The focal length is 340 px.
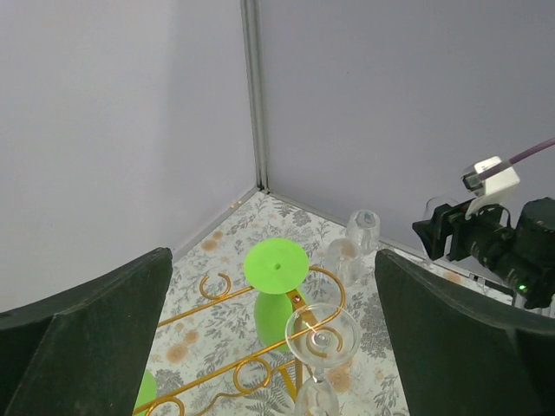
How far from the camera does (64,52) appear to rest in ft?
1.65

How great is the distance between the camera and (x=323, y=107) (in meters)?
0.82

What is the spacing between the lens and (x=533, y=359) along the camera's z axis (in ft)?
0.19

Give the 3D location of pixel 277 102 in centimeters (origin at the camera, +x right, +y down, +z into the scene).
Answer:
(-0.7, -29.2, 89.5)

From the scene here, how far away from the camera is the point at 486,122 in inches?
24.86

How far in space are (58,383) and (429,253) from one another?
53.2 centimetres

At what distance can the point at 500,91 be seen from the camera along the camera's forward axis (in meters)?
0.59

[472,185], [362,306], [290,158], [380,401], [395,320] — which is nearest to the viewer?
[395,320]

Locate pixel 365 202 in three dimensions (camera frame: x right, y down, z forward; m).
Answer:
(0.233, -0.028, 0.916)

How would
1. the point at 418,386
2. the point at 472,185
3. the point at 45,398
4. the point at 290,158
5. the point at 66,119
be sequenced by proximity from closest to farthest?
the point at 45,398 → the point at 418,386 → the point at 472,185 → the point at 66,119 → the point at 290,158

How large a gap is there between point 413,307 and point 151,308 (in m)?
0.09

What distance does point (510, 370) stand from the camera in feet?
0.21

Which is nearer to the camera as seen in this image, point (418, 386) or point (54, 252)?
point (418, 386)

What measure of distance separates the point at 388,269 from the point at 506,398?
0.07 m

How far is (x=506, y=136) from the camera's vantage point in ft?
2.05

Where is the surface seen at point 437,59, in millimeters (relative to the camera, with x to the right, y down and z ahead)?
(292, -284, 618)

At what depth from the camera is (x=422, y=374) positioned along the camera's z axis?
0.10 metres

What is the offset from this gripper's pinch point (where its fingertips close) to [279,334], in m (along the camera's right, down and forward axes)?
(0.004, 0.145, 0.305)

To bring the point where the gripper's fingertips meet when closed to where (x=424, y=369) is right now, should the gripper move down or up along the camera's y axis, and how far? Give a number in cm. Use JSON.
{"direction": "down", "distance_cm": 2.9}

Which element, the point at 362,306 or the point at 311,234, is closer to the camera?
the point at 362,306

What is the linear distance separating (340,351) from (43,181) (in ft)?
1.74

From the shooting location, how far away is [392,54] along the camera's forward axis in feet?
2.16

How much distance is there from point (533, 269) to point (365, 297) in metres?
0.39

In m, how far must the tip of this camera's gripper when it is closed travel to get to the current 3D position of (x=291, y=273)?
0.24

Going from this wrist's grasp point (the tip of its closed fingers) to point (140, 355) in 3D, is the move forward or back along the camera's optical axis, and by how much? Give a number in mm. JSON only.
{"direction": "back", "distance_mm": 32}

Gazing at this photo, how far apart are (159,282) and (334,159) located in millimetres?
804

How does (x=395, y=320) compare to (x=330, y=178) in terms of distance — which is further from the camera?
(x=330, y=178)
